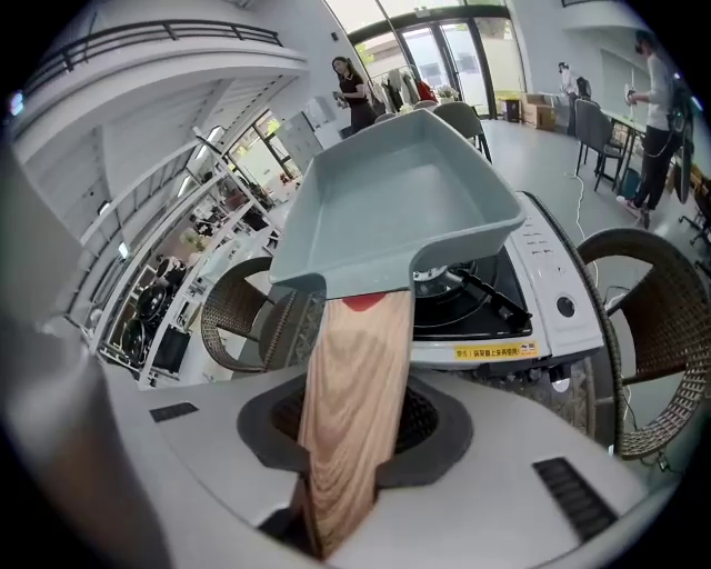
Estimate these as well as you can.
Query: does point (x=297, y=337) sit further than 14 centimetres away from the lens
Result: yes
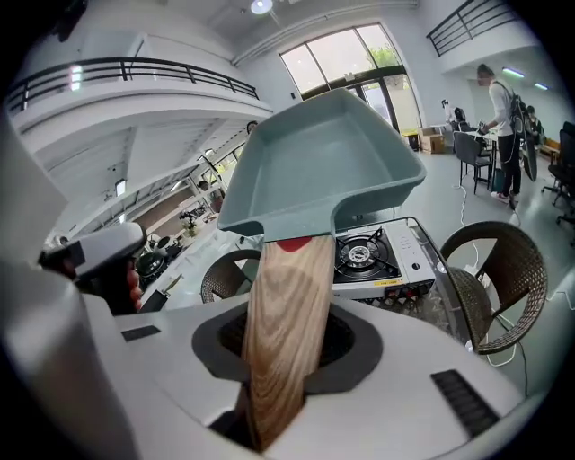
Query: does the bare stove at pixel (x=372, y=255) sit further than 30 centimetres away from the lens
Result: yes
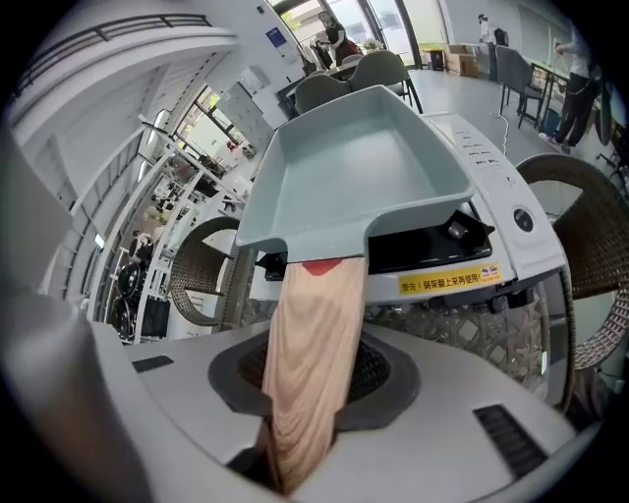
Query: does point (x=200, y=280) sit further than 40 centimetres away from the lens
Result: yes
